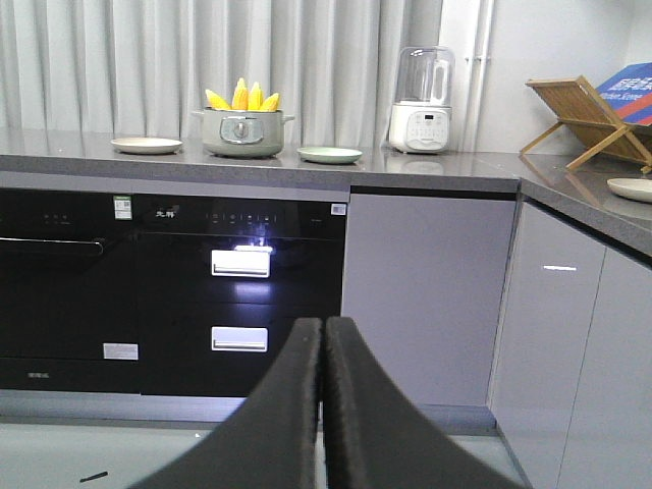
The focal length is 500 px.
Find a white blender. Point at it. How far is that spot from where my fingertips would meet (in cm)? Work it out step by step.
Where the fingertips would meet: pixel (327, 353), depth: about 12.0 cm
White blender: pixel (422, 101), depth: about 180.2 cm
Ahead = object depth - fingertip depth = 180.2 - 12.0 = 168.2 cm
Right of the fingertips: about 33.9 cm
Down from the fingertips: about -48.3 cm
Total distance = sqrt(ahead^2 + right^2 + down^2) = sqrt(168.2^2 + 33.9^2 + (-48.3)^2) = 178.3 cm
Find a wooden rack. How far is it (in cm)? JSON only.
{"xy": [587, 122], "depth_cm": 165.9}
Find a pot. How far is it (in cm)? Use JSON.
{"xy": [241, 134], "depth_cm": 142.6}
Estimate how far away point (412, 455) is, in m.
0.065
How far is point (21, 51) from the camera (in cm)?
187.7
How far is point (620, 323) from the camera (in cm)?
92.1
